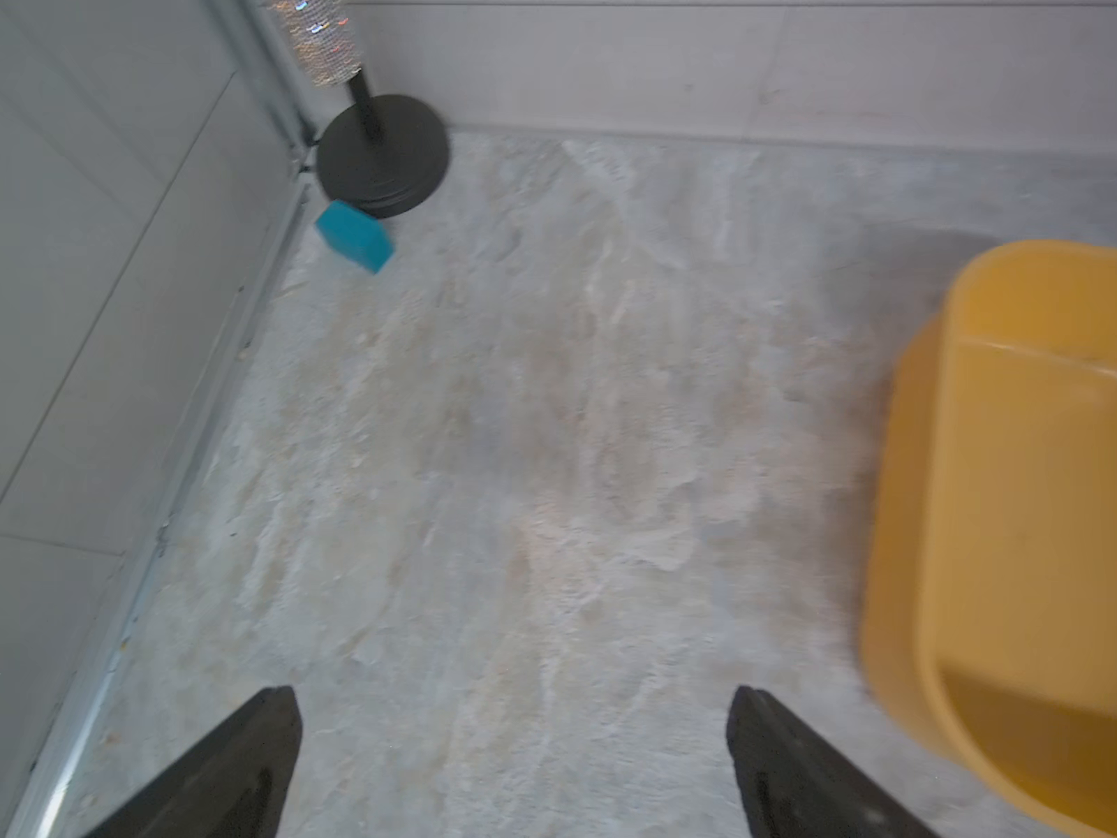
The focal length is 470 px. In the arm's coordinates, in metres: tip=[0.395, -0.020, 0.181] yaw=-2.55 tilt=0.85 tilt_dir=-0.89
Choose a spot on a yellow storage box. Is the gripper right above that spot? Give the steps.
Yellow storage box: at (1034, 633)
Going straight down, the gripper lands at: (549, 660)
Offset right in the image ≈ 0.242 m
Offset up in the image ≈ 0.014 m
Image right, in the arm's axes = (cos(yaw), sin(yaw)) = (cos(-2.55), sin(-2.55)) = (-0.830, -0.558)
Image up, in the arm's axes = (-sin(yaw), cos(yaw)) = (0.558, -0.830)
Move = offset right * image right + offset up * image up = 0.242 * (-0.830, -0.558) + 0.014 * (0.558, -0.830) = (-0.193, -0.147) m
New position = tip + move = (0.395, -0.020) + (-0.193, -0.147) = (0.202, -0.167) m
Distance to move = sqrt((-0.193)^2 + (-0.147)^2) = 0.243 m
Lined up (within 0.02 m)? 0.243 >= 0.02, so no
